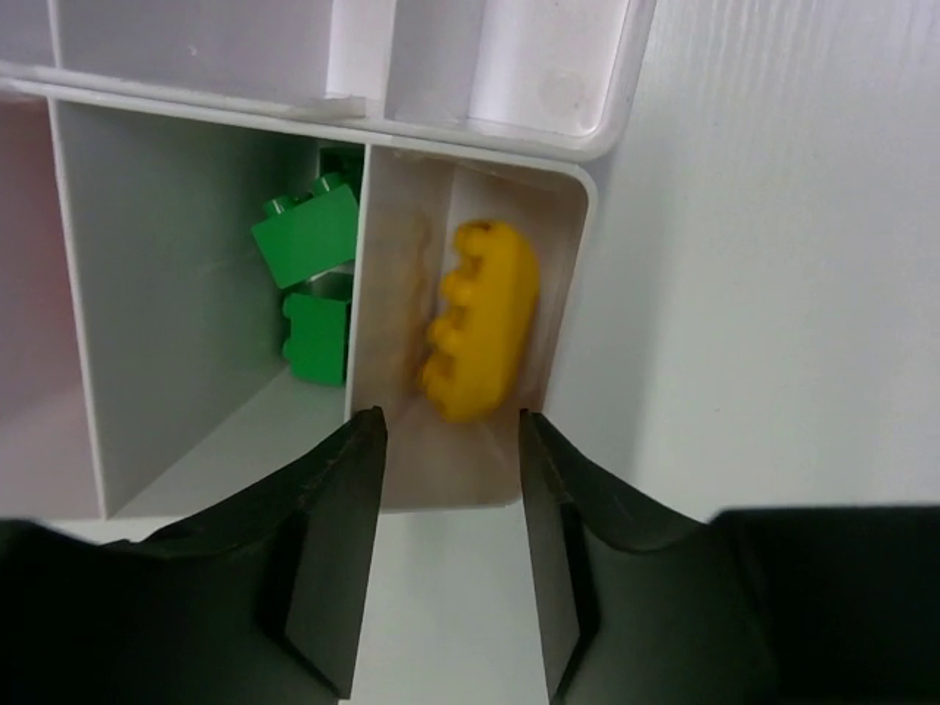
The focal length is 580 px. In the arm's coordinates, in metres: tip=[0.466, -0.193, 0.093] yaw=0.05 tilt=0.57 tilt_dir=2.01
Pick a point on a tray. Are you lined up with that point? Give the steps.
Tray: pixel (614, 103)
Where the gripper would land: (476, 379)
Error right in the image ≈ 0.035 m
Error up in the image ≈ 0.081 m
Image right, in the arm's axes = (cos(yaw), sin(yaw)) = (cos(0.05), sin(0.05)) = (0.999, 0.050)
Image up, in the arm's axes = (-sin(yaw), cos(yaw)) = (-0.050, 0.999)
Move = error right × image right + error up × image up = 0.035 × (0.999, 0.050) + 0.081 × (-0.050, 0.999) = (0.031, 0.083) m
Goal = tip + move = (0.466, -0.193) + (0.031, 0.083) = (0.497, -0.110) m
Distance to move = √(0.031² + 0.083²) = 0.089 m
Lined up (within 0.02 m)? 0.089 ≥ 0.02, so no
